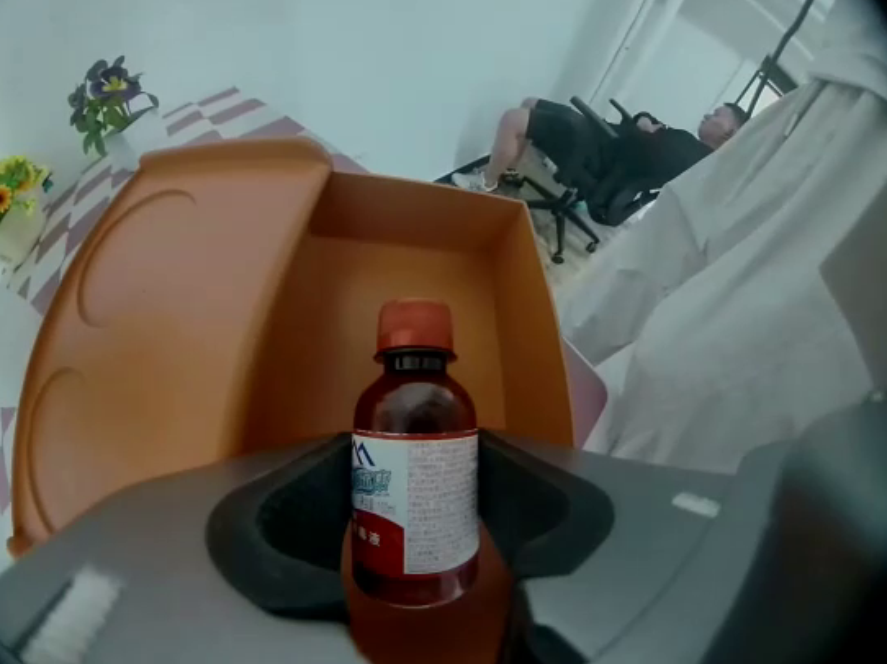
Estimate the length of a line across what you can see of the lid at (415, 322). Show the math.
Physical size ≈ 1.9 cm
Opposite edges: (415, 346), (416, 299)
Size in pixels = √((416 - 415)² + (346 - 299)²) = 47 px
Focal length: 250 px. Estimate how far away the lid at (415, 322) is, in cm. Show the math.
Distance from the camera = focal length × physical size / size in pixels = 250 × 1.9 / 47 = 10.1 cm
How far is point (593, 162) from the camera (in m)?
0.724
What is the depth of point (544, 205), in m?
1.121
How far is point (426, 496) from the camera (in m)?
0.072
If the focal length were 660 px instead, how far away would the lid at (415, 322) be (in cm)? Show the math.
Distance from the camera = focal length × physical size / size in pixels = 660 × 1.9 / 47 = 26.7 cm
